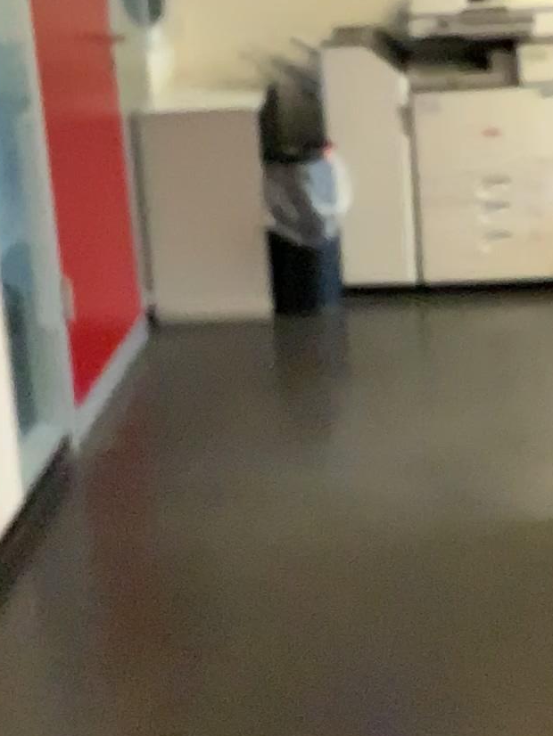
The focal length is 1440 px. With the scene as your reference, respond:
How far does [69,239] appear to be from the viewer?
4.12 m

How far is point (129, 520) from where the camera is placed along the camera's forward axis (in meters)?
3.68

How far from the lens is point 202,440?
4132 mm

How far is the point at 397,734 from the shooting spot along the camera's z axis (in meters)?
2.71

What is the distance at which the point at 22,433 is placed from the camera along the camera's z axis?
154 inches

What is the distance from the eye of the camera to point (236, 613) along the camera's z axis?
10.4 ft

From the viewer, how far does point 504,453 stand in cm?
386
